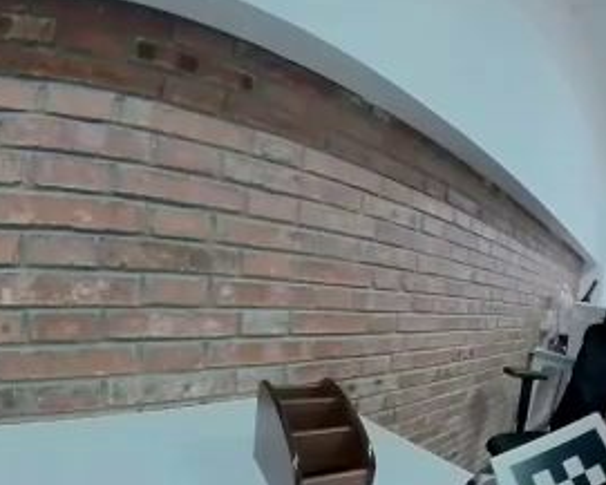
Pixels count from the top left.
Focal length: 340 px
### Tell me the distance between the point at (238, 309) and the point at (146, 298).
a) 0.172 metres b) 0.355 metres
a

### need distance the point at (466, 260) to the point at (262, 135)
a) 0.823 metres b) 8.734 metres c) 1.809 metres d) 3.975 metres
a

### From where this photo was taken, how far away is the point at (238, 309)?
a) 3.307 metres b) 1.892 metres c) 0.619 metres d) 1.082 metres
c

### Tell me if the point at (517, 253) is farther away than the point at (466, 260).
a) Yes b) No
a

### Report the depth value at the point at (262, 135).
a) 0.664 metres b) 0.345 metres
a

